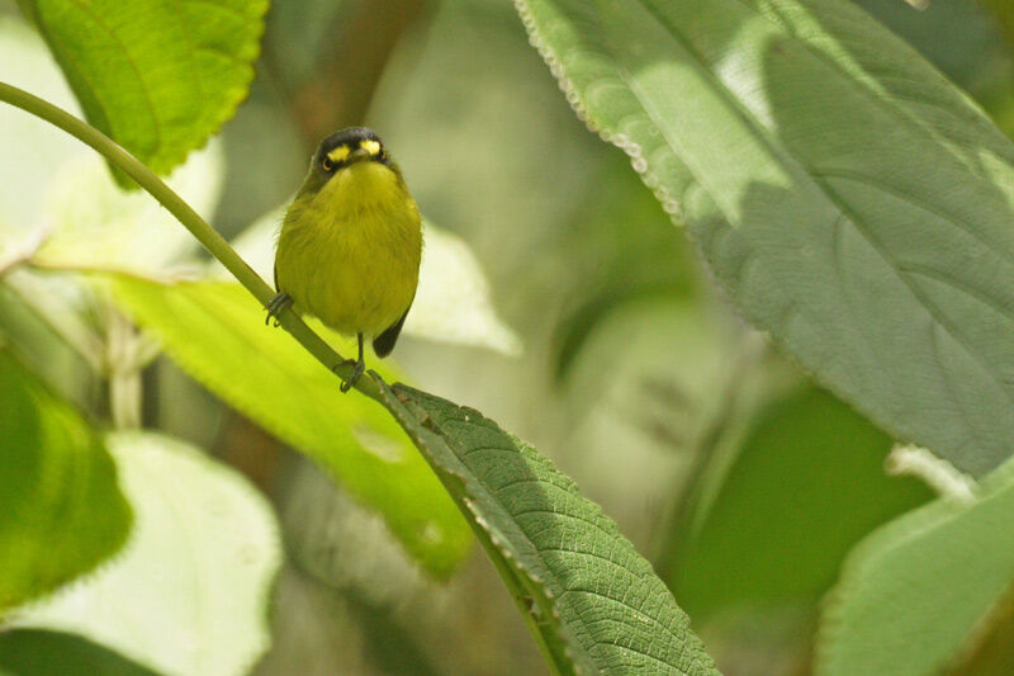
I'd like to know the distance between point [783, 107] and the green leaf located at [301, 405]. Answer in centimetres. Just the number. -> 16.4
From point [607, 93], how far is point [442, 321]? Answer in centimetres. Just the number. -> 15.6
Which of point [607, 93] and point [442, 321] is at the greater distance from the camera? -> point [442, 321]
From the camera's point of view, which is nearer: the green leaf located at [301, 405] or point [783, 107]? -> point [783, 107]
